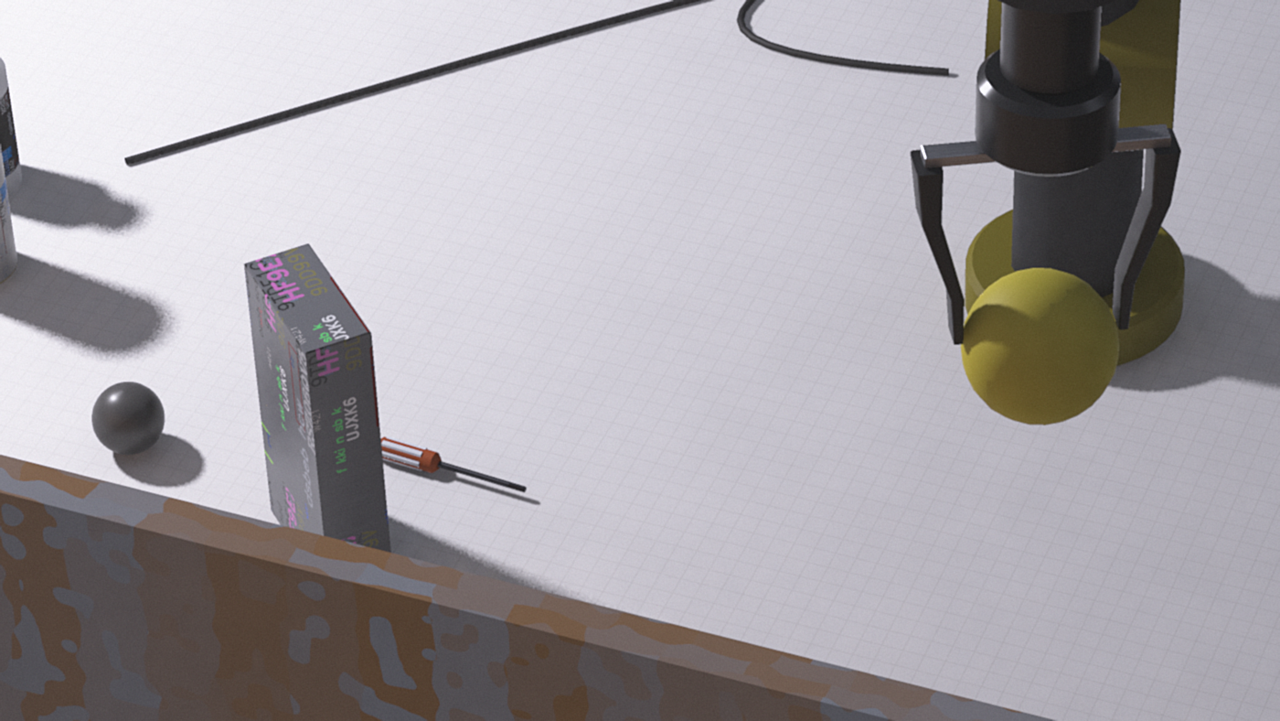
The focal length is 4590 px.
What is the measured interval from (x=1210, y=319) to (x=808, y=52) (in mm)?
360

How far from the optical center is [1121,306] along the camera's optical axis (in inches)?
85.42

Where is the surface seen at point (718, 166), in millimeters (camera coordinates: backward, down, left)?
(-2878, -121, -49)

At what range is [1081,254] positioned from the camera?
2.689m

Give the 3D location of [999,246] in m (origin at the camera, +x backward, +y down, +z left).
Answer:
(-2.752, -0.068, -0.216)

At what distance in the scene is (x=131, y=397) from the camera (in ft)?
8.723

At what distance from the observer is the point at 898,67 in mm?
2946

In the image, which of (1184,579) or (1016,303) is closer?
(1016,303)

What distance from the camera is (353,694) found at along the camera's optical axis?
69.33 inches

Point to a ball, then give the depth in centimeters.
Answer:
(128, 417), 265.5 centimeters

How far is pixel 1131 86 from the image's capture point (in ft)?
8.509

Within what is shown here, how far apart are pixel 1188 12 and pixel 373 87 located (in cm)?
53.3

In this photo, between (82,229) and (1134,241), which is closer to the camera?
(1134,241)

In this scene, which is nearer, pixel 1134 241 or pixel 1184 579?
pixel 1134 241

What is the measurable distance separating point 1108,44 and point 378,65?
0.578 metres

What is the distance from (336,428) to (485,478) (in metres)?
0.164

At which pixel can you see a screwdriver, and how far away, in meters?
[432,461], 2.654 meters

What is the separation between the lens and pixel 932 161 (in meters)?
2.109

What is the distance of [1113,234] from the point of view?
268.6 centimetres
